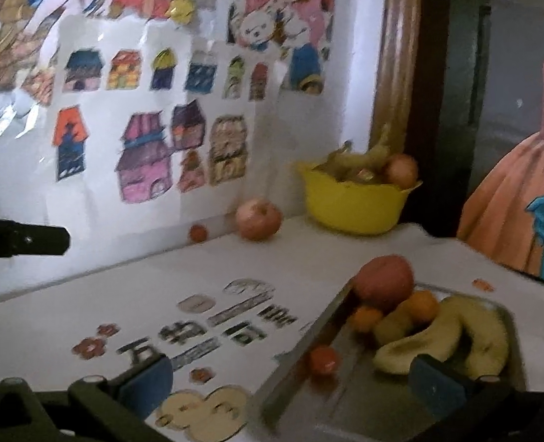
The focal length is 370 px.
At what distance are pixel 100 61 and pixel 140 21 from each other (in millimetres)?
72

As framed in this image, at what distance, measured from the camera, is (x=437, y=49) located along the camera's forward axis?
73.5 centimetres

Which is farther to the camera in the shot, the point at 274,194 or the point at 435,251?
the point at 274,194

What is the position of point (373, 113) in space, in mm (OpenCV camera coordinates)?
(203, -224, 717)

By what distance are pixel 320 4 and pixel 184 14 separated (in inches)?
12.03

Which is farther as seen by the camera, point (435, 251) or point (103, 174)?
point (435, 251)

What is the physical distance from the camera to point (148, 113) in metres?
0.432

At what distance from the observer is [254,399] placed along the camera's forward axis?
0.243m

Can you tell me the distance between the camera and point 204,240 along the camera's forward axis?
543 mm

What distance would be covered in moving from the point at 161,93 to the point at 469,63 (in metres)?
0.729

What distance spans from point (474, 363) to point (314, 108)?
549 millimetres

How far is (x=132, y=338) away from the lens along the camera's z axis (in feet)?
1.016

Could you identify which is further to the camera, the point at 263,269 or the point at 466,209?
the point at 466,209

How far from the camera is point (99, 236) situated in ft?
1.343

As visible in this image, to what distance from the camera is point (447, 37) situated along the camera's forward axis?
768mm

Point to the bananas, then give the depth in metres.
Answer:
[446,335], 0.298 metres

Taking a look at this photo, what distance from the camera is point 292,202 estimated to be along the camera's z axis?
2.298 ft

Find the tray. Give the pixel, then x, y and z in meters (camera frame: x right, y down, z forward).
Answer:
(301, 346), at (0.025, 0.107, 0.305)

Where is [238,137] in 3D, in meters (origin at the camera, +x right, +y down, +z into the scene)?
(-0.052, -0.129, 0.559)
